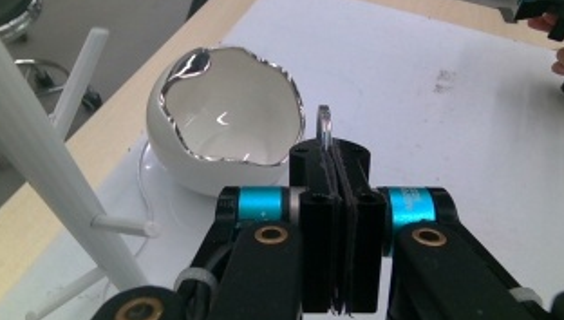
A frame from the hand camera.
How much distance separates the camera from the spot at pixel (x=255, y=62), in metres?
It's roughly 0.362 m from the lens.

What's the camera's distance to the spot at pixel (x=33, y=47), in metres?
Close to 1.445 m.

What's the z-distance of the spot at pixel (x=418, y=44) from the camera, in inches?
Close to 21.4 in.

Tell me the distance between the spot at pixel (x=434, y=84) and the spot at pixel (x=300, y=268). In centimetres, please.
Best guess: 48.3 cm.

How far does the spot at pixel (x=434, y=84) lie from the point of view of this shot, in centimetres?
That's 49.3 cm.

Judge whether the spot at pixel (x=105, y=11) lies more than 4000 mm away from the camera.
no

